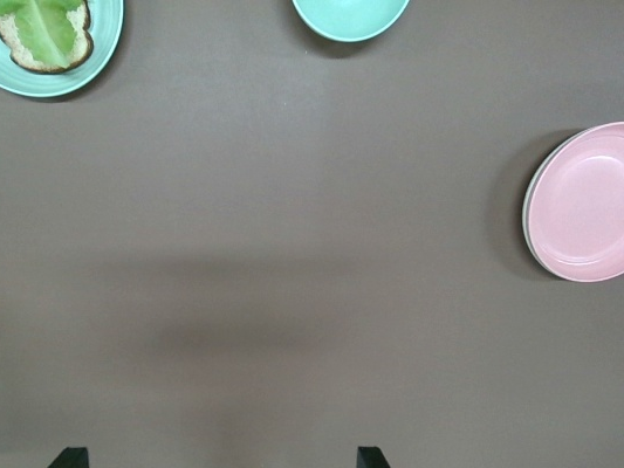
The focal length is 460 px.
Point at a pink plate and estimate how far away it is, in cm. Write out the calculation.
Position in the image: (583, 199)
Endpoints: (572, 136), (572, 281)
Span in pixels = 281 - 136 = 145 px
Actual span ≈ 18.6 cm
Depth = focal length × actual span / span in pixels = 460 × 18.6 / 145 = 59.0 cm
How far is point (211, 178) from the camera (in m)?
0.562
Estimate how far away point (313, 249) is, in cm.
59.2
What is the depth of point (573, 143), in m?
0.546
